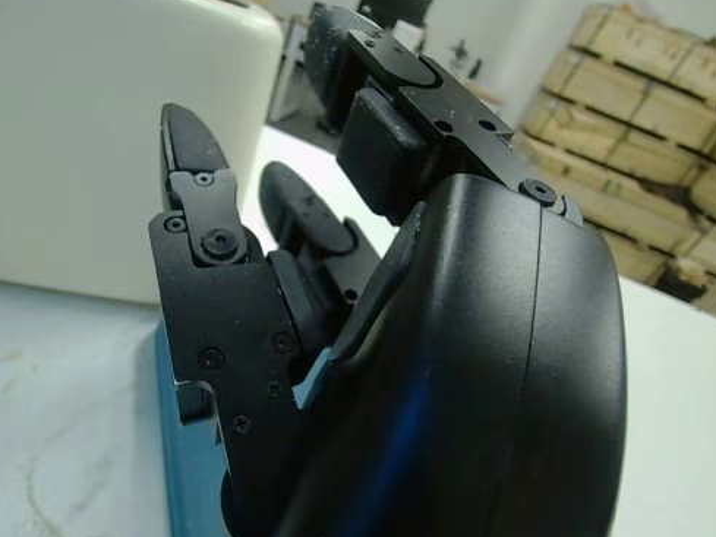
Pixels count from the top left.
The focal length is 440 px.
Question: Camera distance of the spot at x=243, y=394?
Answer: Roughly 70mm from the viewpoint.

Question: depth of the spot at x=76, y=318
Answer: It's about 216mm away.

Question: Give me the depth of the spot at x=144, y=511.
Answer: I'd say 157mm.

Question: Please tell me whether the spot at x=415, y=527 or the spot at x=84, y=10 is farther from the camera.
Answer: The spot at x=84, y=10 sits farther back.

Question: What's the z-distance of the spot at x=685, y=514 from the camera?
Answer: The spot at x=685, y=514 sits about 299mm away.

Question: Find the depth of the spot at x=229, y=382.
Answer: It's 70mm away.

